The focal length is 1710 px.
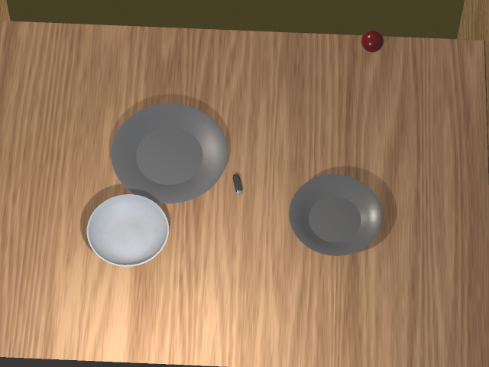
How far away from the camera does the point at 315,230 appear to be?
3.052 meters

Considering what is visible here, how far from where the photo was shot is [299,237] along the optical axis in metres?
3.026

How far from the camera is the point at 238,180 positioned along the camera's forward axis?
3.098 metres

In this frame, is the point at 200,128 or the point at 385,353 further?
the point at 200,128

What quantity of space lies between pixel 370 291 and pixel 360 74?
456 mm

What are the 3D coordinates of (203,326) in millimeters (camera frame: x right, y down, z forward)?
(-71, 249, 2960)

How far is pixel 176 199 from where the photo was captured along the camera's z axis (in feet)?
10.069

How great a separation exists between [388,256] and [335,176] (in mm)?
179

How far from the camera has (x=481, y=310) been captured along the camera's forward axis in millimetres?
2980

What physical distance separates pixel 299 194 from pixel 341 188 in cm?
8.0

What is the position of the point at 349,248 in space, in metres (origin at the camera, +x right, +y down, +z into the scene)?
(0.186, 0.114, 3.023)

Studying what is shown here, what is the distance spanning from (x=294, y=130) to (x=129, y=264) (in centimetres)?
41.6

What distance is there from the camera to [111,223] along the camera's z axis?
3.054 m

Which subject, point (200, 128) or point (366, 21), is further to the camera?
point (366, 21)

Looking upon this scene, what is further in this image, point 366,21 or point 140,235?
point 366,21

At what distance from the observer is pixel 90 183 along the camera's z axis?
3.101 meters

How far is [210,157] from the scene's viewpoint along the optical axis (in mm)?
3119
